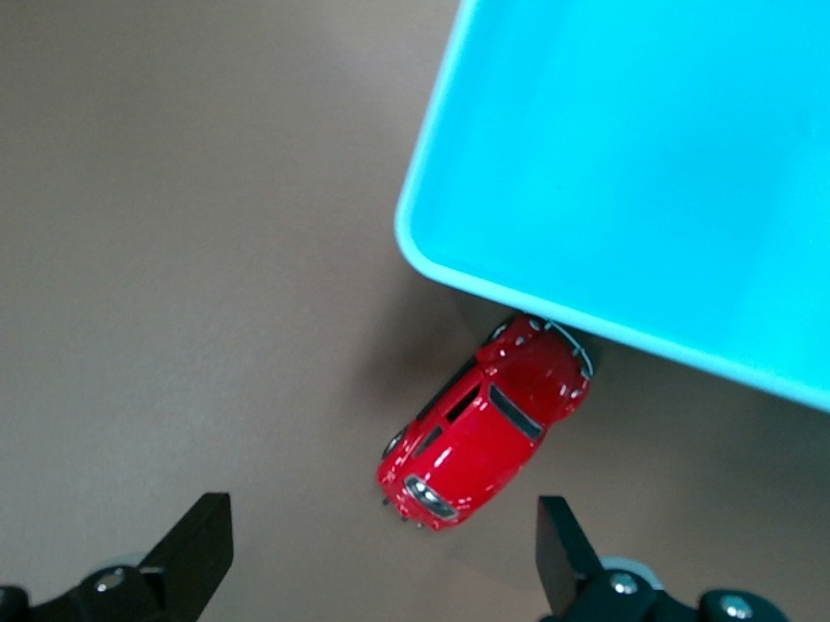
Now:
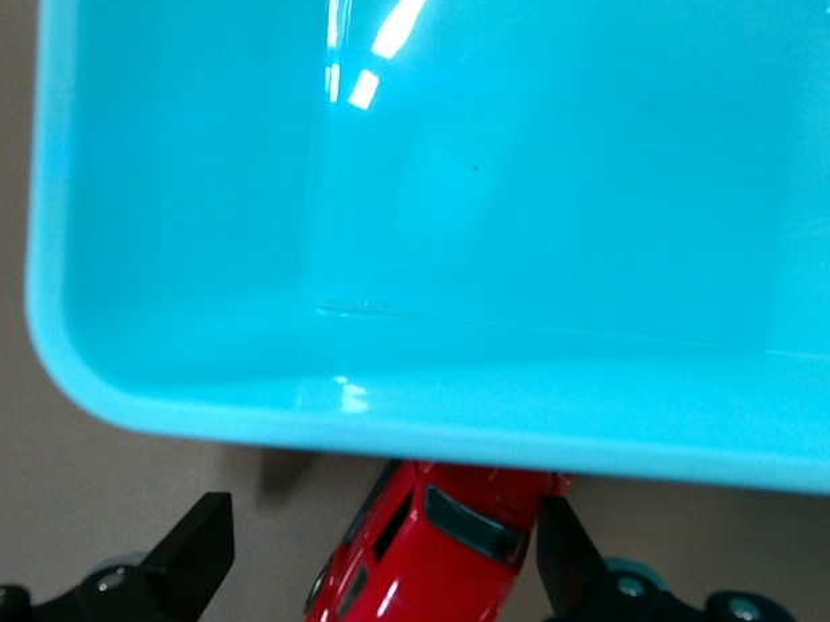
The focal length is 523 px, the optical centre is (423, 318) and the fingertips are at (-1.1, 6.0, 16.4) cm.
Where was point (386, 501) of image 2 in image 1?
[459, 389]
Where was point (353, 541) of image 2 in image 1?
[428, 415]
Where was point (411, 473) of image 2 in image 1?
[480, 374]
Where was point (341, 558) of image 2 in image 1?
[416, 425]
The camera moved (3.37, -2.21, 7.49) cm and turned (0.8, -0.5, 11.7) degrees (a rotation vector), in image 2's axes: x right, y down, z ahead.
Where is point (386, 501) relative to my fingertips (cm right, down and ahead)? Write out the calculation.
Match in image 1: (459, 389)
Lens distortion: small
With the camera's turn undone = (459, 389) rotated by (-0.8, 0.5, -11.7) degrees = (478, 387)
Disparity in y = 387 − 501 = -114 px
Pixels from centre = 387 − 318 = 69 px
Depth = (focal length × move down − pixels from centre × move ahead) / disparity = (523 × (-2.21) − 69 × 7.49) / (-114) = (-1155.83 − 516.81) / (-114) = -1672.64 / (-114) = 14.7 cm
Right of the camera = (x − centre x) × depth / focal length = (386 − 423) × 14.7 / 523 = -1.0 cm
Down from the camera = (y − centre y) × depth / focal length = (501 − 318) × 14.7 / 523 = 5.1 cm
Offset = (right, down, depth) − fingertips = (-1.0, 5.1, 14.7) − (-1.1, 6.0, 16.4) = (0.1, -0.9, -1.7) cm
Between the fingers? maybe
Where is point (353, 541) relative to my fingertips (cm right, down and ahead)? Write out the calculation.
Match in image 1: (428, 415)
Lens distortion: small
With the camera's turn undone = (428, 415) rotated by (-0.8, 0.5, -11.7) degrees = (453, 419)
Disparity in y = 419 − 541 = -122 px
Pixels from centre = 419 − 318 = 101 px
Depth = (focal length × move down − pixels from centre × move ahead) / disparity = (523 × (-2.21) − 101 × 7.49) / (-122) = (-1155.83 − 756.49) / (-122) = -1912.32 / (-122) = 15.7 cm
Right of the camera = (x − centre x) × depth / focal length = (353 − 423) × 15.7 / 523 = -2.1 cm
Down from the camera = (y − centre y) × depth / focal length = (541 − 318) × 15.7 / 523 = 6.7 cm
Offset = (right, down, depth) − fingertips = (-2.1, 6.7, 15.7) − (-1.1, 6.0, 16.4) = (-1.0, 0.7, -0.7) cm
Between the fingers? yes
